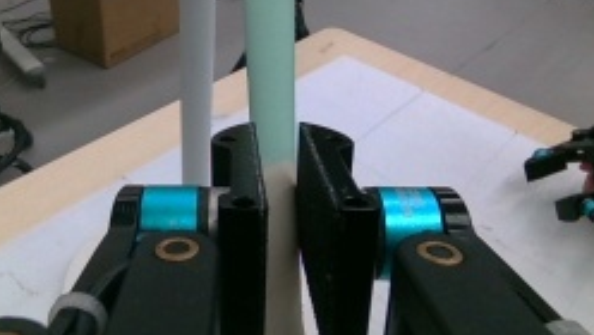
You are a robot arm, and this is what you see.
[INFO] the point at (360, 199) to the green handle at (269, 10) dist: 6 centimeters
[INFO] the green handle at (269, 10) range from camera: 12 centimeters
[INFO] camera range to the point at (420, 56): 220 centimeters
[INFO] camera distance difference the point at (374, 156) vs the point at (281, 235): 49 centimeters
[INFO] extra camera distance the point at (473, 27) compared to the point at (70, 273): 208 centimeters
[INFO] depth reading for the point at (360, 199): 8 centimeters
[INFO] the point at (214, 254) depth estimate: 7 centimeters
